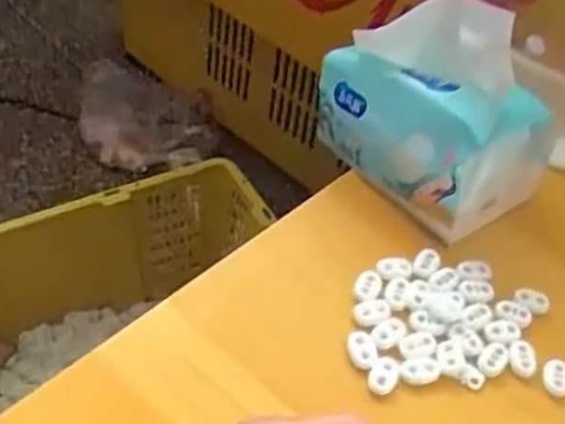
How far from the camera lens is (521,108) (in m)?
0.43

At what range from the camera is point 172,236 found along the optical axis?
92.3 centimetres

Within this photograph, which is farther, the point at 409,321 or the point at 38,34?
the point at 38,34

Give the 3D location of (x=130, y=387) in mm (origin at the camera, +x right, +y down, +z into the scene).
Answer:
(-81, 93, 383)

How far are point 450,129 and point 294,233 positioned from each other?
0.373 feet

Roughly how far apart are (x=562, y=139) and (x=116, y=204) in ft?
1.71

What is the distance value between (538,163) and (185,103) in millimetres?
797

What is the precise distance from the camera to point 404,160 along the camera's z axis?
45.9 centimetres

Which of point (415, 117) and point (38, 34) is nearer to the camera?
point (415, 117)

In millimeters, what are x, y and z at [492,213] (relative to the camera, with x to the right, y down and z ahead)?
(140, 1, 465)

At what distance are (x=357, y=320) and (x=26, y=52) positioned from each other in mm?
1056

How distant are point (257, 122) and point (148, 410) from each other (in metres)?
0.84

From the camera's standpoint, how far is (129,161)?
3.810 ft

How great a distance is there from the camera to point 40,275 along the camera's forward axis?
0.87m

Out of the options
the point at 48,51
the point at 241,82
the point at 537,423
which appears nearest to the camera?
the point at 537,423

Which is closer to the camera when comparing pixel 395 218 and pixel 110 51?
pixel 395 218

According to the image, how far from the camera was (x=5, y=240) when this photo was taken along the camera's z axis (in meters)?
0.80

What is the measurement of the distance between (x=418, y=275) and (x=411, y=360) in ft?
0.20

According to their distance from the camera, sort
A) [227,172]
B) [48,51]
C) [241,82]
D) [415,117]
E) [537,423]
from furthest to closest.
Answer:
[48,51]
[241,82]
[227,172]
[415,117]
[537,423]

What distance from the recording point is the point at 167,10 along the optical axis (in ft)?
3.56

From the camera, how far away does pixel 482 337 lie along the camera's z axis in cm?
40.6

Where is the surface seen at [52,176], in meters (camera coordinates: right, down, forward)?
(-0.375, -0.058, 1.193)

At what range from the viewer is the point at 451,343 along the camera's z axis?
1.310 feet
